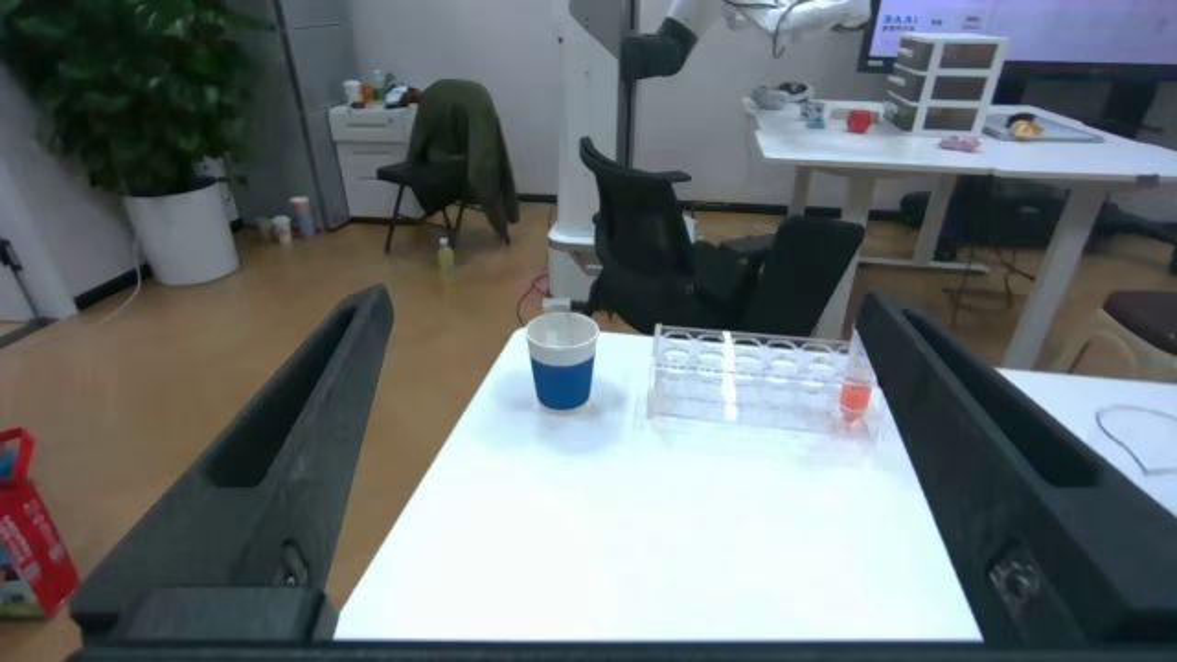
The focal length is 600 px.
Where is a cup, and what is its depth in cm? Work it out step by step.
Pixel: (561, 331)
Endpoints: (562, 313), (562, 409)
Size in pixels = 409 - 313 = 96 px
True size: about 10.3 cm
Depth = focal length * true size / size in pixels = 600 * 10.3 / 96 = 64.4 cm
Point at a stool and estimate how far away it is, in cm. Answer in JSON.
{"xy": [1133, 322], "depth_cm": 134.1}
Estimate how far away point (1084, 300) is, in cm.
243.1
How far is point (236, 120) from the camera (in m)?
2.508
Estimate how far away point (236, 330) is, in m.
2.291
